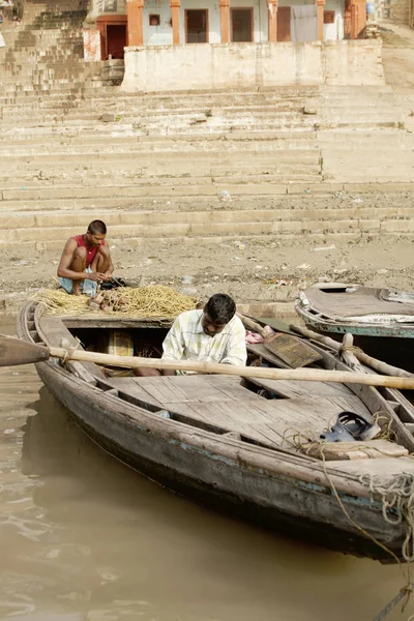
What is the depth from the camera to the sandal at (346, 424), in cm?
461.3
